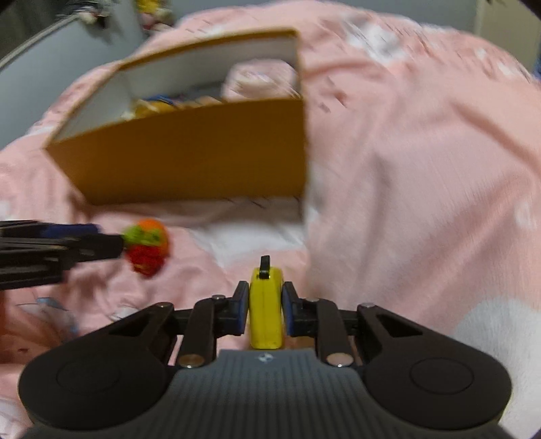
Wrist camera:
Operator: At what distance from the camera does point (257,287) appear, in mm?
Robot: Point (257,287) sits about 128 millimeters away.
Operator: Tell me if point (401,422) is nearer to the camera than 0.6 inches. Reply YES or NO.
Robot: NO
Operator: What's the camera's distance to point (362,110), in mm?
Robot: Roughly 228 millimeters.
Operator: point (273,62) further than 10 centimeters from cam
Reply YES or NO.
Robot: YES
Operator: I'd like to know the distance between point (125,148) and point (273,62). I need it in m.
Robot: Close to 0.241 meters.
